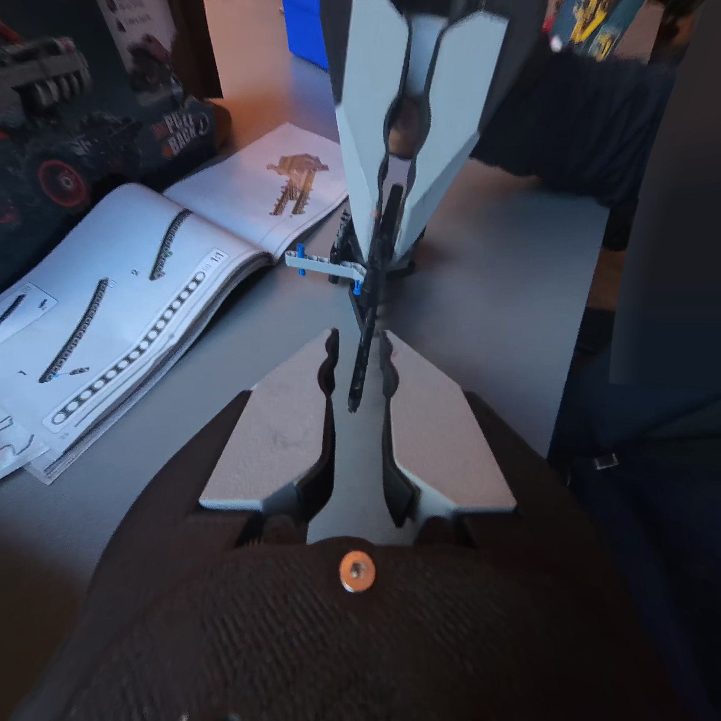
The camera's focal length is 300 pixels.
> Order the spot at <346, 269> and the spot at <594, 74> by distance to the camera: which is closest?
spot at <346, 269>
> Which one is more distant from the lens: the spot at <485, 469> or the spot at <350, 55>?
spot at <350, 55>
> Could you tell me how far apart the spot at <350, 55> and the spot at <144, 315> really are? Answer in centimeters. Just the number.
18
